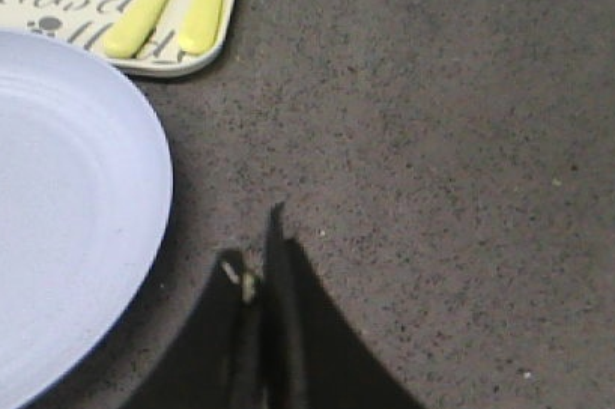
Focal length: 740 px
The small yellow utensil at (128, 32) within 8 inches of the fingers' ends?
a. No b. Yes
a
